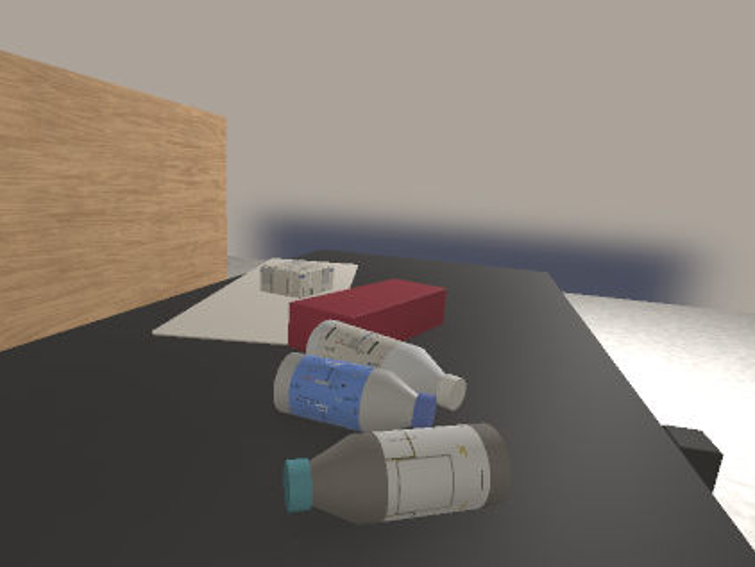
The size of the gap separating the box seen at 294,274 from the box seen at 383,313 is 163 mm.
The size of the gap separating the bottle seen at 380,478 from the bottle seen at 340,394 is 37 mm.
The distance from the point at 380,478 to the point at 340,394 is 123 mm.
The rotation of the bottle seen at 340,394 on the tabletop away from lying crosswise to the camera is 20°.
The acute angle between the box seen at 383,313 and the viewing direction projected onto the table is 32°.
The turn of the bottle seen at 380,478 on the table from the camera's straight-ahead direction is 72°.
